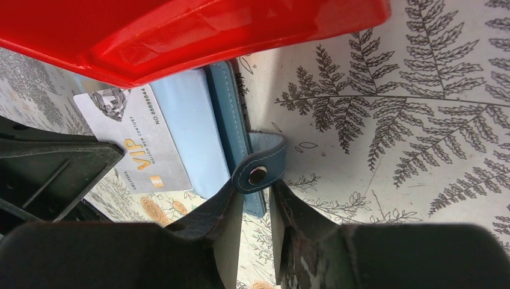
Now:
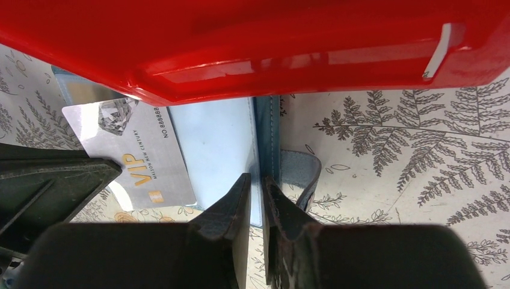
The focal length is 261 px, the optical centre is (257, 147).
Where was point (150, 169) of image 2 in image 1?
[148, 154]
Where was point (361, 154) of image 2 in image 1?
[325, 129]
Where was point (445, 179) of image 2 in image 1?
[418, 154]
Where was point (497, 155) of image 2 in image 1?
[471, 121]
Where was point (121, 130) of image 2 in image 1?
[120, 116]
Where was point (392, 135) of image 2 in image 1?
[351, 105]
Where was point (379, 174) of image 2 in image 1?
[347, 151]
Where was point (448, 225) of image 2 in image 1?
[433, 210]
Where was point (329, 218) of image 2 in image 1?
[310, 202]
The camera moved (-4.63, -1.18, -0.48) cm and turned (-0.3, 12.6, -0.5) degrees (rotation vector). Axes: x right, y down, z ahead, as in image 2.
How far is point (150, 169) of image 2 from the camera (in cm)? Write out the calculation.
Match in image 1: (148, 154)
Lens distortion: small
With the camera's turn undone = (148, 154) rotated by (0.3, -12.6, 0.5) degrees = (72, 152)
Disparity in x = 72 - 150 = -78 px
Pixels from centre = 72 - 257 = -185 px
Depth = (focal length × move right - pixels from centre × move ahead) / disparity = (261 × (-4.63) - (-185) × (-0.48)) / (-78) = (-1208.43 - 88.8) / (-78) = -1297.23 / (-78) = 16.6 cm
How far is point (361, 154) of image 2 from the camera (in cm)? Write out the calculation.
Match in image 1: (325, 129)
Lens distortion: small
With the camera's turn undone = (325, 129) rotated by (0.3, -12.6, 0.5) degrees = (266, 129)
Disparity in x = 266 - 361 = -95 px
Pixels from centre = 266 - 257 = 9 px
Depth = (focal length × move right - pixels from centre × move ahead) / disparity = (261 × (-4.63) - 9 × (-0.48)) / (-95) = (-1208.43 - (-4.32)) / (-95) = -1204.11 / (-95) = 12.7 cm
